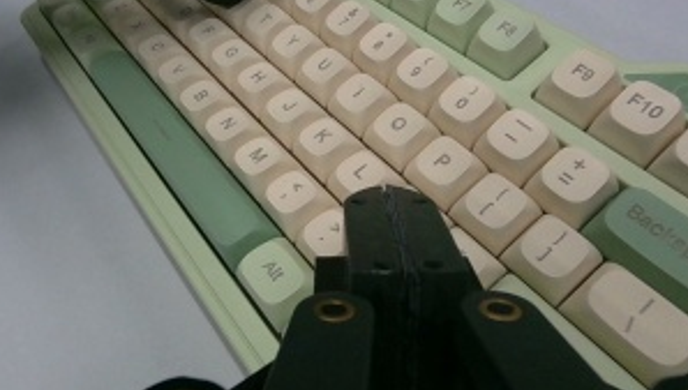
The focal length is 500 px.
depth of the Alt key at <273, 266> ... 13.6 centimeters.
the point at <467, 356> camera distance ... 6.7 centimeters.
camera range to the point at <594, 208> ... 12.7 centimeters.
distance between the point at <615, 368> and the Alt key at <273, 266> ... 8.5 centimeters.
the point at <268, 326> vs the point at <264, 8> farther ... The point at <264, 8>.
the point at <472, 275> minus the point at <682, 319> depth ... -3.0 centimeters.
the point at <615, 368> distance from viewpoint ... 10.9 centimeters.
